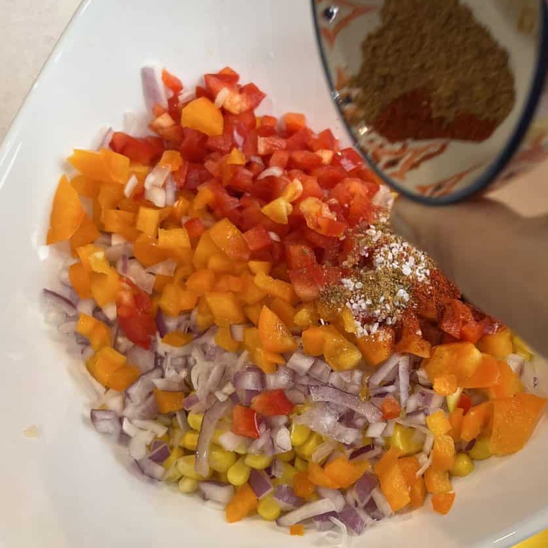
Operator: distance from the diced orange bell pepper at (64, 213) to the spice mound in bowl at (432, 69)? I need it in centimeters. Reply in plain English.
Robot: Going straight from the diced orange bell pepper at (64, 213) to the spice mound in bowl at (432, 69) covers 16.1 centimeters.
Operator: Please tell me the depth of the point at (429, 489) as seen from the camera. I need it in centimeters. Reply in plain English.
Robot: Measured from the camera, the point at (429, 489) is 31.5 centimeters away.
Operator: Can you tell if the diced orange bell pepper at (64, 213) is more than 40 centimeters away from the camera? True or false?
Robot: False.
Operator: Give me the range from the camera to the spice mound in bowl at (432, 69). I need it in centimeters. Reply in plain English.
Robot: From the viewpoint of this photo, the spice mound in bowl at (432, 69) is 22.7 centimeters away.
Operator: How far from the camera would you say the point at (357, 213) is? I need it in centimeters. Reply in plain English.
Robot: The z-distance from the camera to the point at (357, 213) is 33.9 centimeters.
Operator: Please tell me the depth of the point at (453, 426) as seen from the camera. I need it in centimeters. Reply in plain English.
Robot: The point at (453, 426) is at a depth of 31.9 centimeters.
